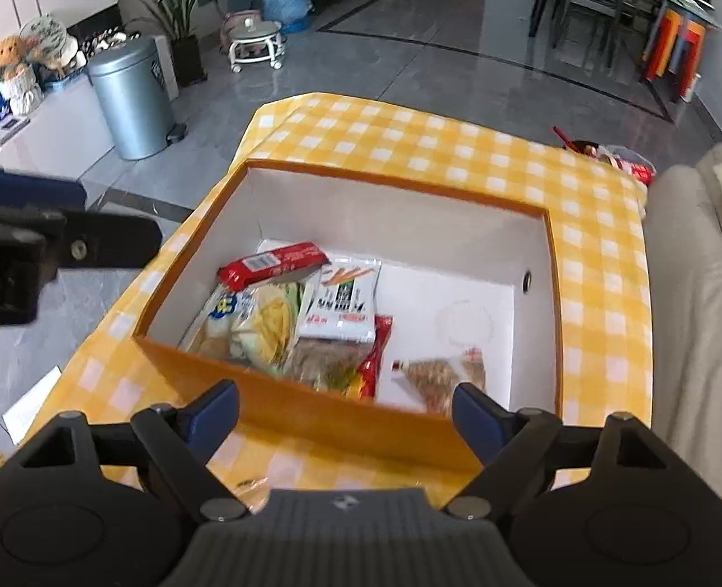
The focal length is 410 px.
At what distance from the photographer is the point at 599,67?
2003 mm

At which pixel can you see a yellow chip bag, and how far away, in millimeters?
(258,325), 343 millimeters

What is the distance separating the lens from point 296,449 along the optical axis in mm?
329

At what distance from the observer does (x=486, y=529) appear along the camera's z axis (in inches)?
2.01

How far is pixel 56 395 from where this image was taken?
345 millimetres

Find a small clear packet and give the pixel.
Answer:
(437, 373)

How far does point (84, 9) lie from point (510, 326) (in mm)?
1847

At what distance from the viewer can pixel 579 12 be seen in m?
2.66

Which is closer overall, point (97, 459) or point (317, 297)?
point (97, 459)

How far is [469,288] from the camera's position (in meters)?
0.43

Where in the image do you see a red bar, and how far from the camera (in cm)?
(272, 264), 38.5 cm

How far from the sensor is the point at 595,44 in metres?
2.31

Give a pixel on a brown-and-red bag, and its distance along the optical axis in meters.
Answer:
(342,365), 0.325 meters

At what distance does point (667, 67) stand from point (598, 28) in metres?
1.01

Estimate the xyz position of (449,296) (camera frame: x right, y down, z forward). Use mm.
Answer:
(90, 3, 425)

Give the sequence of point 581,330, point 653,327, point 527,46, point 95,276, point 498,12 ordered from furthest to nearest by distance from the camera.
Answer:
point 498,12 → point 527,46 → point 95,276 → point 653,327 → point 581,330

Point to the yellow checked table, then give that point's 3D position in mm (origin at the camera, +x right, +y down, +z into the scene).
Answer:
(465, 146), at (159, -220, 596)

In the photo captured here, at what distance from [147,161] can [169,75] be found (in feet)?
1.74

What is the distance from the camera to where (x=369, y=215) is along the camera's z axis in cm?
40.4

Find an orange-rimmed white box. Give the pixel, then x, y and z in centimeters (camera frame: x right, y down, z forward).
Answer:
(370,225), at (1.0, -6.7, 41.4)

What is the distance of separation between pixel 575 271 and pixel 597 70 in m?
2.33

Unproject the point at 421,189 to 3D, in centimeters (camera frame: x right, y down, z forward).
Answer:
(5.4, -9.2, 36.7)

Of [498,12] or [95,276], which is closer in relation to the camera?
[95,276]
